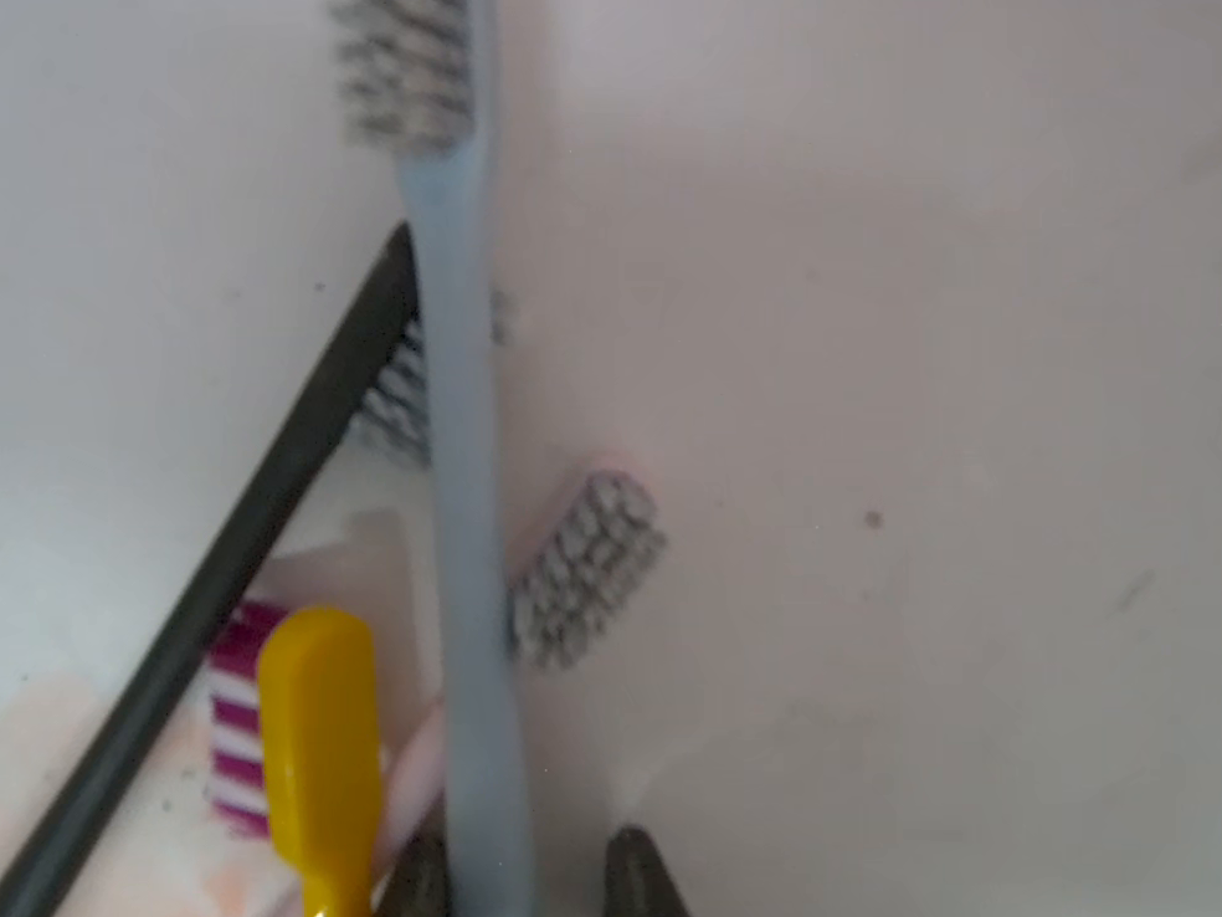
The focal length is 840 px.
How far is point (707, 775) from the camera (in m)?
0.10
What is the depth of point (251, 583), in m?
0.09
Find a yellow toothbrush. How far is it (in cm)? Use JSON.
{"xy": [317, 675], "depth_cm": 8.6}
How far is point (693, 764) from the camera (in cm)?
9.8
